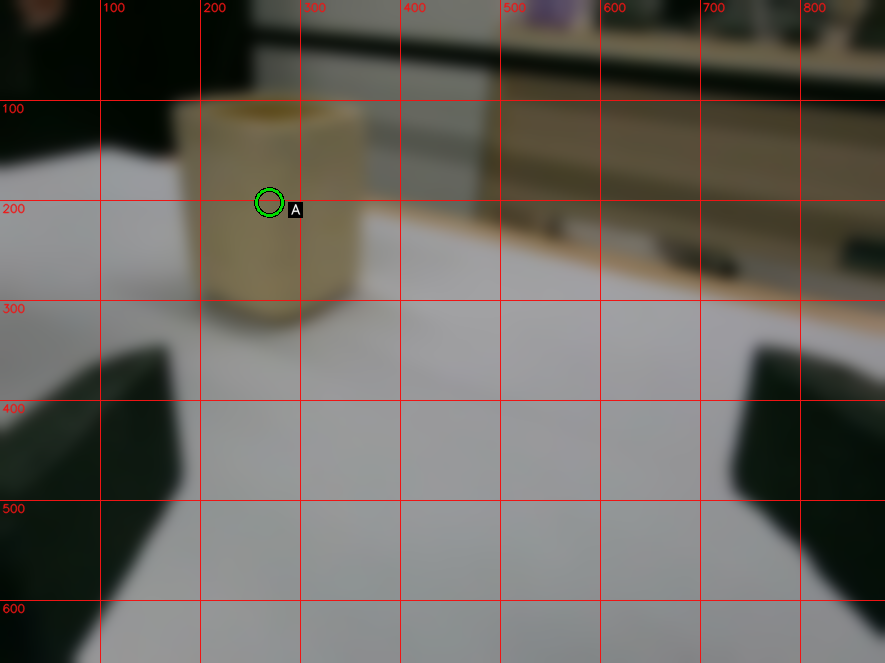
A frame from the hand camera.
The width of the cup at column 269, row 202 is 3.8in.
